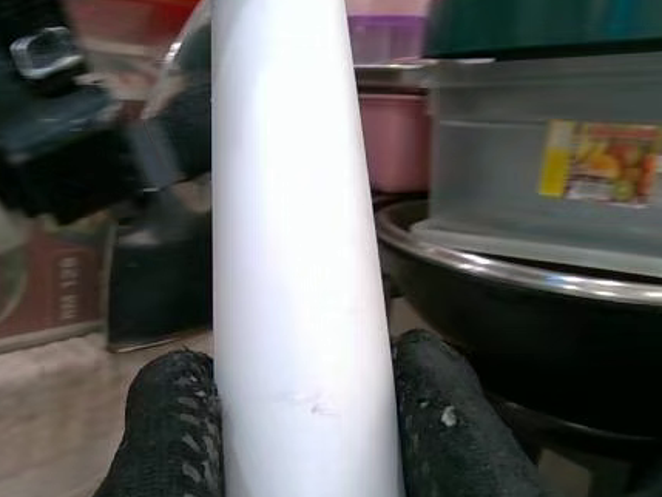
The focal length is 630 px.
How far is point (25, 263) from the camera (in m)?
0.469
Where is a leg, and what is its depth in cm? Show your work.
Pixel: (304, 280)
Endpoints: (215, 344), (388, 338)
Span in the image = sqrt((388 - 215)**2 + (344 - 338)**2) = 173 px
Actual span ~ 2.4 cm
Distance = focal length * actual span / span in the image = 630 * 2.4 / 173 = 8.7 cm
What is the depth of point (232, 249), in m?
0.092
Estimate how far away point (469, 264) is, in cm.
45.5
